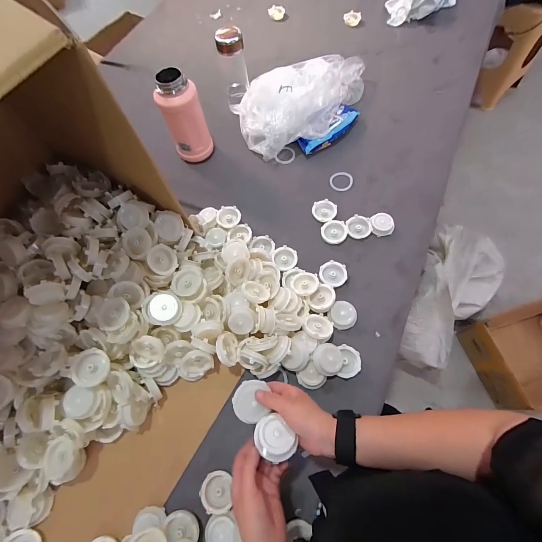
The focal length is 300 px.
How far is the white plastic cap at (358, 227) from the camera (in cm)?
68.3
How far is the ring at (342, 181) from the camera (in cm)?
75.2
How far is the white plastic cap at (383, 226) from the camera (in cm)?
68.1
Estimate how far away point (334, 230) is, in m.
0.671
